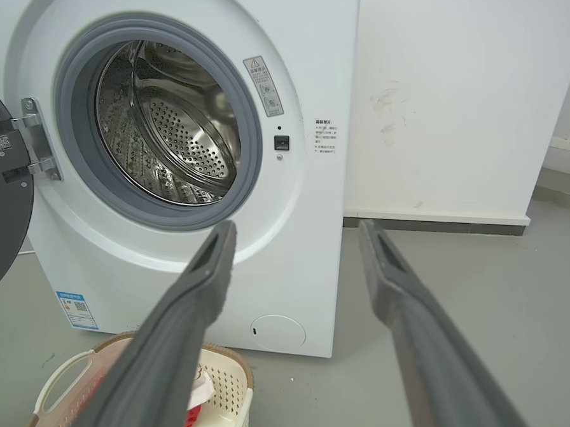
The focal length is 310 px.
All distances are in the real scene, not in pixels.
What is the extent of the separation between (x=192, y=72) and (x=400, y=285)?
2.782 feet

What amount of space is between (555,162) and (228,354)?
164.5cm

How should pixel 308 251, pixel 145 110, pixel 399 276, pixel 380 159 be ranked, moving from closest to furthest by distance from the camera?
pixel 399 276, pixel 308 251, pixel 145 110, pixel 380 159

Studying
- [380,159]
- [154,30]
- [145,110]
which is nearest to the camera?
[154,30]

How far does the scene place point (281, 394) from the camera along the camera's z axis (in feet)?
2.062

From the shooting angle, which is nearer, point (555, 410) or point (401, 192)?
point (555, 410)

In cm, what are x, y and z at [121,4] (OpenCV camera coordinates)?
(-21.9, -28.1, 41.6)

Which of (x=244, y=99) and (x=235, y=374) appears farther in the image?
(x=235, y=374)

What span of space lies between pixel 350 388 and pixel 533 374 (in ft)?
1.281

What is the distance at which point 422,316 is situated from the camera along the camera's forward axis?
74 mm

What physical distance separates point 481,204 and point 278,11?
3.237ft

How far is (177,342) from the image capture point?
7.1 cm

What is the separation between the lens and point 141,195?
622mm

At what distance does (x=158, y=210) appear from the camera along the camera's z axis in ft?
1.946

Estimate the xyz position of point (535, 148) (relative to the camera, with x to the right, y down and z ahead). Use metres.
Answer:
(0.788, -0.205, 0.954)

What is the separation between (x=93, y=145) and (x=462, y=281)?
97.5cm

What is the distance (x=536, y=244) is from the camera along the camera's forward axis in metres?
1.036

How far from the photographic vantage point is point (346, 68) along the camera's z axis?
39.5 centimetres

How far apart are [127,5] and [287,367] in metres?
0.700

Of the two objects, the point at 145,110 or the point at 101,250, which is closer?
the point at 101,250

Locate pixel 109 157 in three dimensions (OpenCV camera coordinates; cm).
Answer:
(-34.1, -10.8, 60.9)

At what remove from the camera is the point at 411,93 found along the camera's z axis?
0.932m

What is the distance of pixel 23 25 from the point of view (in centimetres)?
44.1
